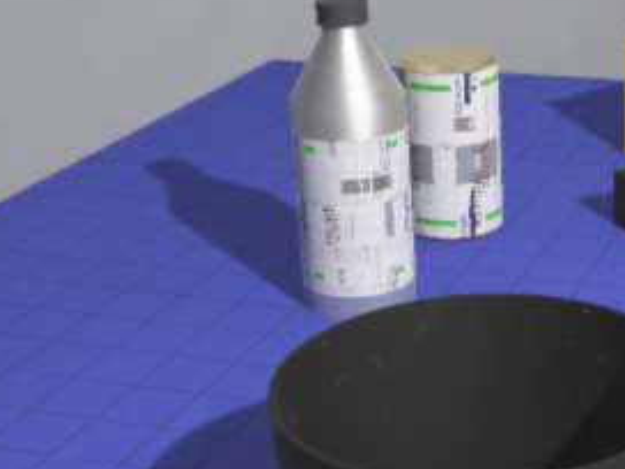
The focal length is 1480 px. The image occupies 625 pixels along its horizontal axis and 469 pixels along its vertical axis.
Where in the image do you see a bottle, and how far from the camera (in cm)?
[352,168], 85.4 cm

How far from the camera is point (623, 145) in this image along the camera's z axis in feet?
3.82

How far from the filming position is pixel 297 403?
0.63m

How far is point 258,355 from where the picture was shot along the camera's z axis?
85.3 centimetres

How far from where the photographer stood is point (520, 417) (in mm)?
682

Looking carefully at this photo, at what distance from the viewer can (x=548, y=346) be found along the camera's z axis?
2.182ft

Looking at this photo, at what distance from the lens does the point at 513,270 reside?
940 millimetres
